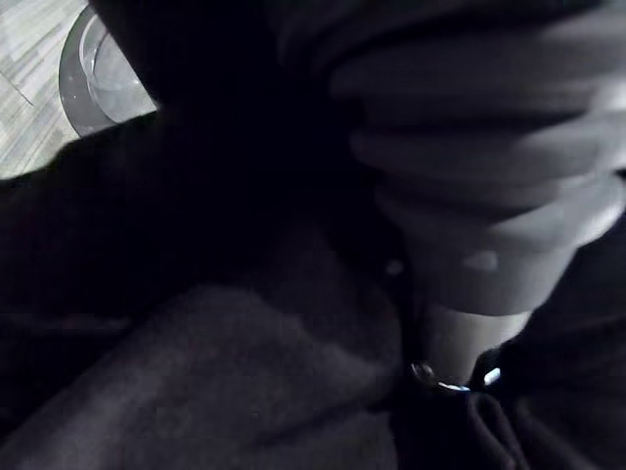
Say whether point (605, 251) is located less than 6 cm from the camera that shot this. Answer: no
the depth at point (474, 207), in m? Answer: 0.060 m
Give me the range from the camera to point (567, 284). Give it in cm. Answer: 8.3 cm
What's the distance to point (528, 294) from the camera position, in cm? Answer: 6.6 cm
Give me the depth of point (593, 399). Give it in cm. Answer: 7.3 cm
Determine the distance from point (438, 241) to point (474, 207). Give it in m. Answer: 0.010 m
